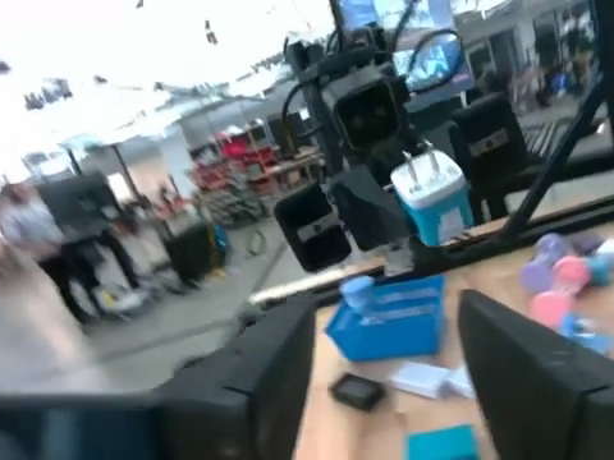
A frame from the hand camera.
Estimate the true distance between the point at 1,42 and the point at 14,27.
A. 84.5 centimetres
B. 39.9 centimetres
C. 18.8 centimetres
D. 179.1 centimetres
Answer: C. 18.8 centimetres
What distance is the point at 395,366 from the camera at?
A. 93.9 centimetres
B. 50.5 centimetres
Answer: B. 50.5 centimetres
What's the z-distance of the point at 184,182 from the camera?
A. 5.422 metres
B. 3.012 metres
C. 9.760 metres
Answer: A. 5.422 metres
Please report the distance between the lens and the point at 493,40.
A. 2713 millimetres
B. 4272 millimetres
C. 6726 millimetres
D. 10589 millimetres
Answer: B. 4272 millimetres
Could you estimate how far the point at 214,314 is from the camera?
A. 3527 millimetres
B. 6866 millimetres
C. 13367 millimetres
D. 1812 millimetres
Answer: A. 3527 millimetres
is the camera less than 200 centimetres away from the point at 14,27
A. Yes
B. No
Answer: B. No
